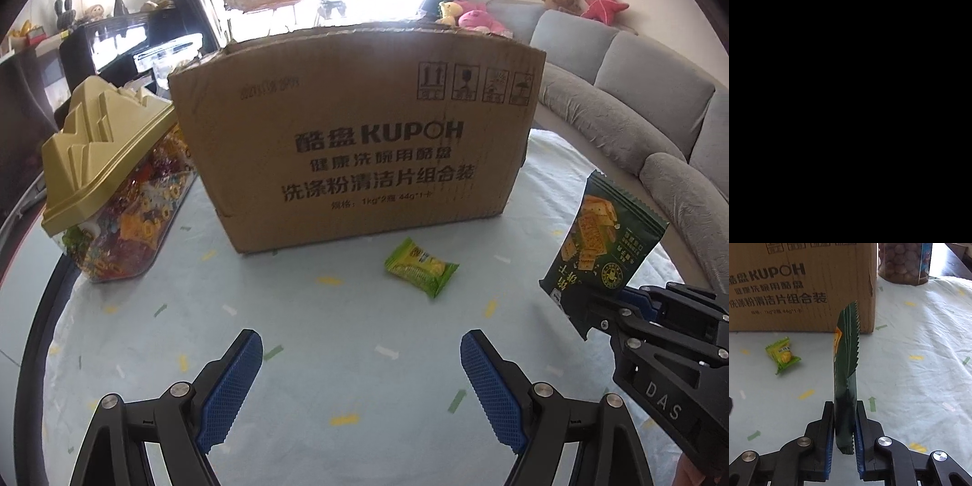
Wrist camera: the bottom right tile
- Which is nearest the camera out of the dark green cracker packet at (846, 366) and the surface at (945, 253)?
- Measured from the camera, the closer of the dark green cracker packet at (846, 366) and the surface at (945, 253) is the dark green cracker packet at (846, 366).
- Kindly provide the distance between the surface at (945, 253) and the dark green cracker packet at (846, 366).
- The estimated distance from the dark green cracker packet at (846, 366) to the surface at (945, 253) is 52.7 cm.
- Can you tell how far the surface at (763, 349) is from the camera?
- In this image, the depth of the surface at (763, 349) is roughly 21.2 cm.
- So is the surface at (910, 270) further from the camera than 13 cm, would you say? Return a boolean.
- true
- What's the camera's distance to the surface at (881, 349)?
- From where the picture was taken, the surface at (881, 349) is about 19.7 cm away.
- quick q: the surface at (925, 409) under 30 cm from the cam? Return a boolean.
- true
